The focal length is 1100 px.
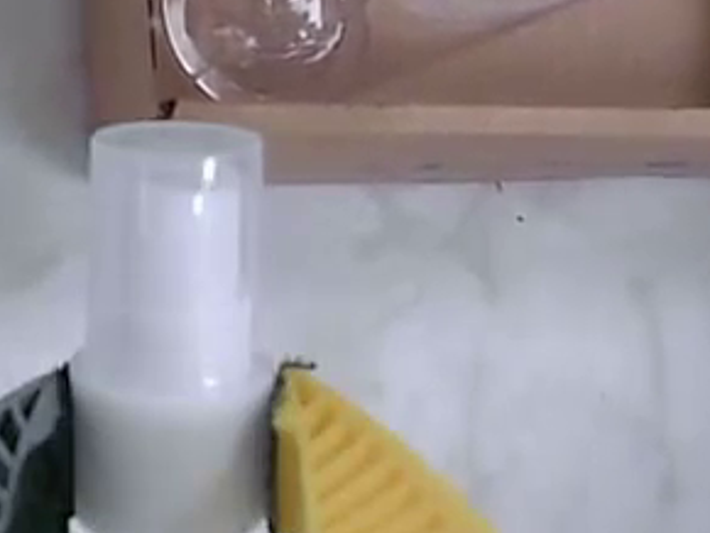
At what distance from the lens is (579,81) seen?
236mm

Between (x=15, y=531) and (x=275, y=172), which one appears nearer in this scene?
(x=15, y=531)

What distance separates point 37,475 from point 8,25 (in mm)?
110

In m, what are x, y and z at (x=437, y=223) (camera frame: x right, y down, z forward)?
(0.016, -0.008, 0.221)

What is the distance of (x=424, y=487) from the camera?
0.371 feet

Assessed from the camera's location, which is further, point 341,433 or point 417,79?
point 417,79

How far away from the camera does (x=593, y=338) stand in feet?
0.752

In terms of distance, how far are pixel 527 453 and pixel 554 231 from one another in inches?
1.75

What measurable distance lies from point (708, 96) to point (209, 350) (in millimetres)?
163

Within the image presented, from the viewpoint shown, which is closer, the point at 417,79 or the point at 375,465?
the point at 375,465

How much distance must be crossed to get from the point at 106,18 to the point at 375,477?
10.3cm

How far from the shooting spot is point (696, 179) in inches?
9.57

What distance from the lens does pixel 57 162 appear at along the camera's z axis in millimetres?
195

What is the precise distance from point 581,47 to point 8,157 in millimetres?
120

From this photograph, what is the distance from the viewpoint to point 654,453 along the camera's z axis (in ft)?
0.758

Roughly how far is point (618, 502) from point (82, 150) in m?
0.124

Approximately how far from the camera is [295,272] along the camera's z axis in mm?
209

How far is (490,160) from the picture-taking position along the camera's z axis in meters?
0.192

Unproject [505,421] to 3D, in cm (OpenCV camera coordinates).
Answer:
(2.9, 3.0, 22.0)

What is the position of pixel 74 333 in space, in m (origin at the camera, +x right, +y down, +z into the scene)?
(-0.050, 0.012, 0.192)

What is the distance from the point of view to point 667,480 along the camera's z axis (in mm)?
231
